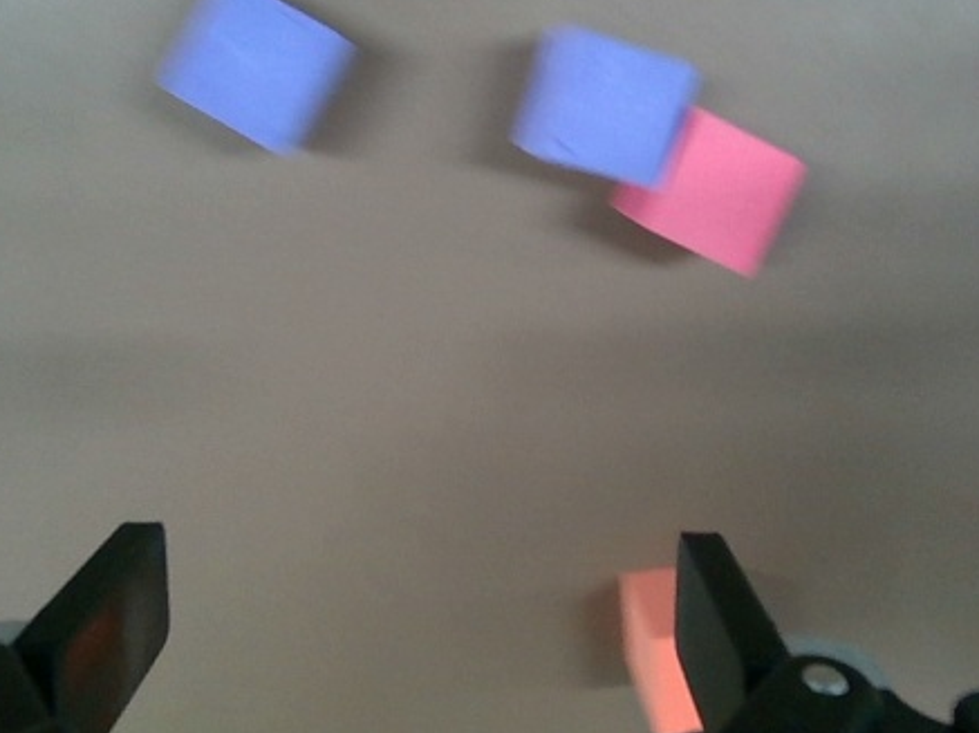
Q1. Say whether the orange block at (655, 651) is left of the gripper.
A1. no

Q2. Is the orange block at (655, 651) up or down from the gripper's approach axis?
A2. down

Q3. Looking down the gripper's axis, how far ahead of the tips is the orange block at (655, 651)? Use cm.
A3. approx. 27.6cm

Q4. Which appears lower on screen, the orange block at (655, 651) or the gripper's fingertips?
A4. the orange block at (655, 651)

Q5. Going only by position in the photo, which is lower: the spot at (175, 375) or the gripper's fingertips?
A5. the gripper's fingertips

